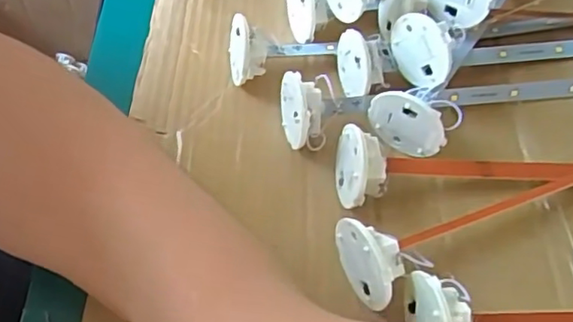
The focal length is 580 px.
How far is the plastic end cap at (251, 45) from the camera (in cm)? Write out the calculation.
Edge pixels: (240, 12), (240, 86)
Real span ≈ 4.1 cm
Apparent span = 86 - 12 = 74 px
Depth = focal length × real span / apparent span = 580 × 4.1 / 74 = 32.1 cm
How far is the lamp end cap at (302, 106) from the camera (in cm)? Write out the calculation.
Edge pixels: (297, 71), (300, 149)
Real span ≈ 4.0 cm
Apparent span = √((300 - 297)² + (149 - 71)²) = 78 px
Depth = focal length × real span / apparent span = 580 × 4.0 / 78 = 29.7 cm
